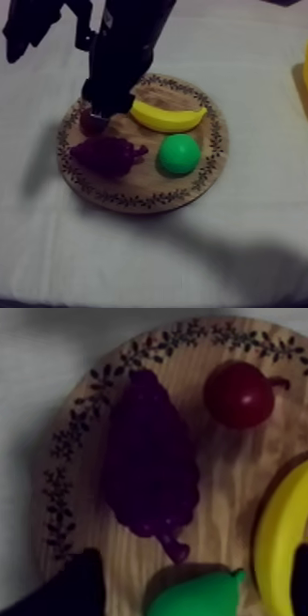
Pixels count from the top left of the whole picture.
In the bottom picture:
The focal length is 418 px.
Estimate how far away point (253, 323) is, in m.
0.314
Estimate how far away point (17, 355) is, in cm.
27.9
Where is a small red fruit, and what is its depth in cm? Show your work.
Pixel: (237, 395)
Edges: (227, 427), (254, 366)
Span in pixels = √((254 − 227)² + (427 − 366)²) = 67 px
Physical span ≈ 4.7 cm
Depth = focal length × physical span ÷ span in pixels = 418 × 4.7 ÷ 67 = 29.3 cm
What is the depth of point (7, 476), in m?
0.282
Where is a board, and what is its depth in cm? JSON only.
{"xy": [234, 489], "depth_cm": 32.1}
